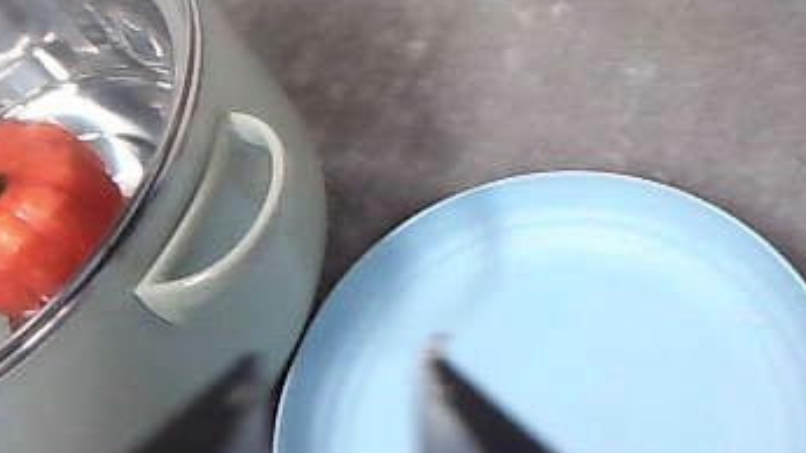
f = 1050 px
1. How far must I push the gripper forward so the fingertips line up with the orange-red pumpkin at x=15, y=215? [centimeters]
Roughly 25.0 centimeters.
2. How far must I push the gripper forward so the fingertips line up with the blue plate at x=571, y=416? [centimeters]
Roughly 20.9 centimeters.
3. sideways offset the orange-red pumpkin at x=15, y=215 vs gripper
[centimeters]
12.3 centimeters left.
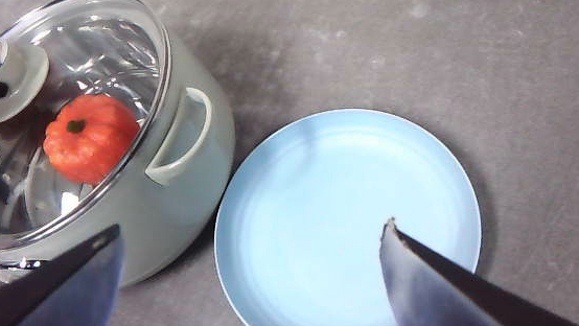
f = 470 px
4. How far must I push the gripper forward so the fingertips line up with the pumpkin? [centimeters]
Roughly 24.7 centimeters.
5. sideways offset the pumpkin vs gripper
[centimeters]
13.1 centimeters left.
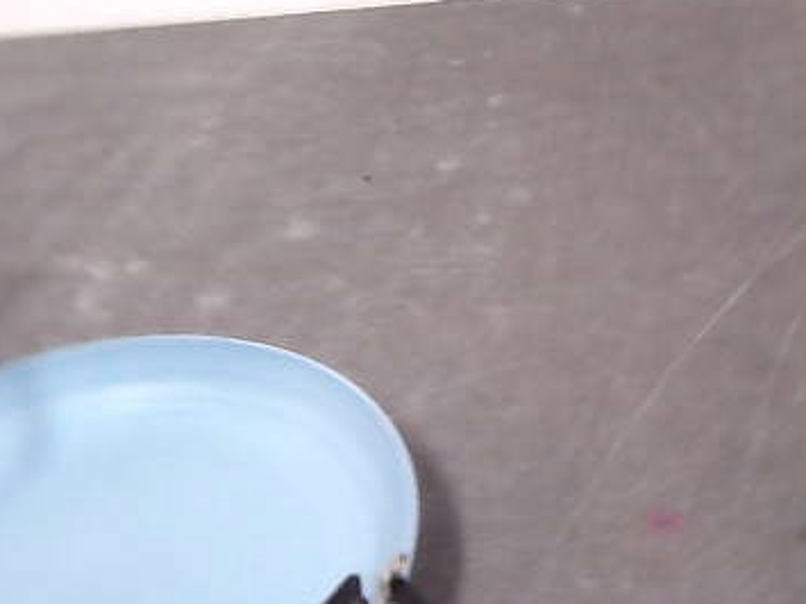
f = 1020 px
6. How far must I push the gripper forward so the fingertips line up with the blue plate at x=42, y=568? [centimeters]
Roughly 15.5 centimeters.
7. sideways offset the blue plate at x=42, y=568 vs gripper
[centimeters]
10.0 centimeters left.
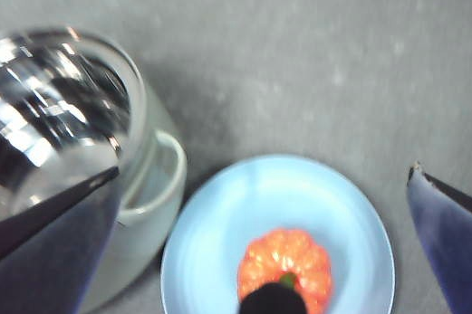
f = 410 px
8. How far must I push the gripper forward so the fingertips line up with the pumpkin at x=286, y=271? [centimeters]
Roughly 13.0 centimeters.
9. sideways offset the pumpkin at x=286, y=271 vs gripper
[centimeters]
1.6 centimeters right.
